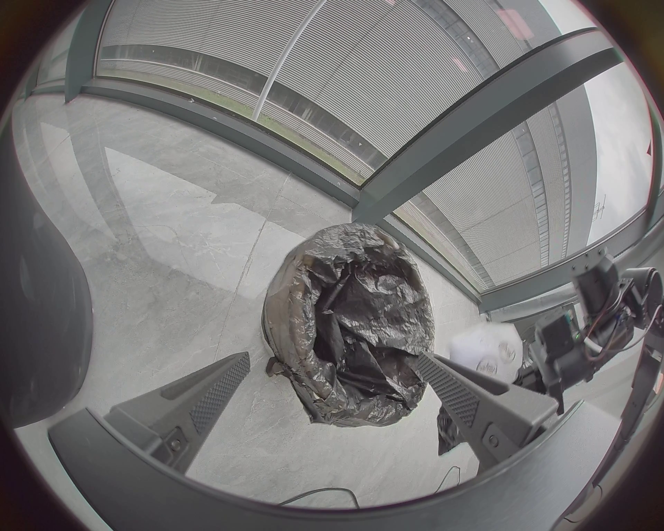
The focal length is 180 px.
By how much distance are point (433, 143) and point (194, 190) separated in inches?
24.64

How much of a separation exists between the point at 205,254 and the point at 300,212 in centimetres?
29.1

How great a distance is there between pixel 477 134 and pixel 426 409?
2.868 feet

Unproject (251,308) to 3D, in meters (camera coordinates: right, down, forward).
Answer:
(-0.165, 0.089, 0.347)

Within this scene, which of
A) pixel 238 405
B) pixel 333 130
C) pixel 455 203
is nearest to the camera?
pixel 238 405

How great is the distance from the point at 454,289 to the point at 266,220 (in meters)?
1.153

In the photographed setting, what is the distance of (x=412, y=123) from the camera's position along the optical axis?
16.79 inches

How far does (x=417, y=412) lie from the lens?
0.483 m

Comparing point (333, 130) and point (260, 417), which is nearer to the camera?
point (260, 417)

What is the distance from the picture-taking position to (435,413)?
0.534 m

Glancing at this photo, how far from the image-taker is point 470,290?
111.7 centimetres

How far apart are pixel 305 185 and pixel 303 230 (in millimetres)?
189

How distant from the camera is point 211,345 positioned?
0.903 ft

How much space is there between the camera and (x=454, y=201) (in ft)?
2.067

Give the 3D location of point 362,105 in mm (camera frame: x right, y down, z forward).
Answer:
(87, -462, 408)

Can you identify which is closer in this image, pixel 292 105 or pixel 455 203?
pixel 292 105

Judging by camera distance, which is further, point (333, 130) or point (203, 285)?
point (333, 130)

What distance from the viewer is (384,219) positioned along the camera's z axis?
2.249 feet

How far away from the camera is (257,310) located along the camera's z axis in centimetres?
35.1

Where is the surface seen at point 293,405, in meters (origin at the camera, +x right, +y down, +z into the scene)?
(-0.079, 0.290, 0.310)

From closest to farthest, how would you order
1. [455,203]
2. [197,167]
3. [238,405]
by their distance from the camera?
[238,405] < [197,167] < [455,203]

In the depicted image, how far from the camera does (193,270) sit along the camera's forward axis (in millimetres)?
304

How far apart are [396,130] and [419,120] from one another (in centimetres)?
7.7
